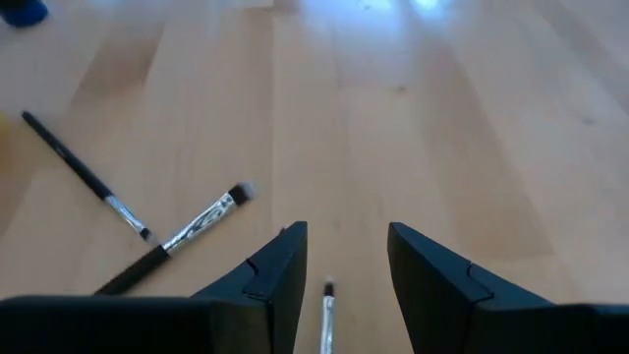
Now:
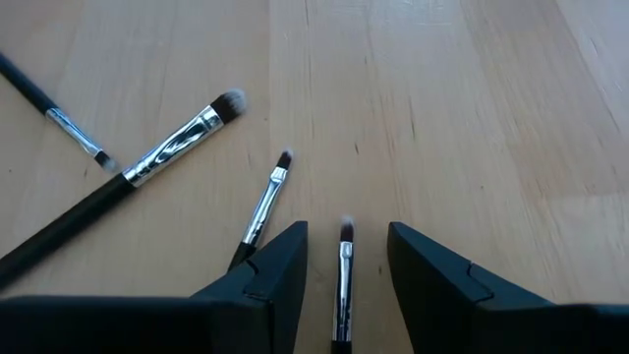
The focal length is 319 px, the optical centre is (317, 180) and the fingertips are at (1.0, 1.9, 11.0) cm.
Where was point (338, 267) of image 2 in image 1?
[322, 316]
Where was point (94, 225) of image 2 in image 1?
[139, 284]
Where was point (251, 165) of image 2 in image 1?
[256, 239]
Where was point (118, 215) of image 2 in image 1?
[156, 278]
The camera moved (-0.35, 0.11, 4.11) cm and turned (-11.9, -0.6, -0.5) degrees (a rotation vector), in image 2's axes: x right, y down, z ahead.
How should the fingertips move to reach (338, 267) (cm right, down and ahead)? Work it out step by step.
Same point in image 1: (322, 316)
Lens distortion: small
With the camera's turn undone = (322, 316) rotated by (11.9, 0.6, 0.5) degrees = (324, 243)
Shift in y = 243 - 267 = -24 px
Pixels from centre = 243 - 180 = 63 px
Depth = (focal length · move down - pixels from centre · move ahead) / shift = (319 · 0.11 - 63 · 4.11) / (-24) = (35.09 - 258.93) / (-24) = -223.84 / (-24) = 9.3 cm
Right of the camera = (x - centre x) · depth / focal length = (338 - 317) · 9.3 / 319 = 0.6 cm
Down from the camera = (y - centre y) · depth / focal length = (267 - 180) · 9.3 / 319 = 2.5 cm
From the fingertips = (right, down, depth) - fingertips = (0.6, 2.5, 9.3) - (1.0, 1.9, 11.0) = (-0.4, 0.6, -1.7) cm
Would closing now pinch that exact spot? yes
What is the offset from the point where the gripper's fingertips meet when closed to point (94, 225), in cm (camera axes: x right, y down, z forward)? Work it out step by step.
Same point in image 1: (139, 284)
Lens distortion: small
With the camera's turn undone = (139, 284) rotated by (11.9, 0.6, 0.5) degrees = (150, 213)
Shift in x = 150 - 94 = 56 px
Pixels from centre = 150 - 317 = -167 px
Depth = (focal length · move right - pixels from centre · move ahead) / shift = (319 · (-0.35) - (-167) · 4.11) / 56 = (-111.65 - (-686.37)) / 56 = 574.72 / 56 = 10.3 cm
Right of the camera = (x - centre x) · depth / focal length = (94 - 317) · 10.3 / 319 = -7.2 cm
Down from the camera = (y - centre y) · depth / focal length = (225 - 180) · 10.3 / 319 = 1.5 cm
From the fingertips = (right, down, depth) - fingertips = (-7.2, 1.5, 10.3) - (1.0, 1.9, 11.0) = (-8.2, -0.4, -0.7) cm
Would closing now pinch that exact spot? no
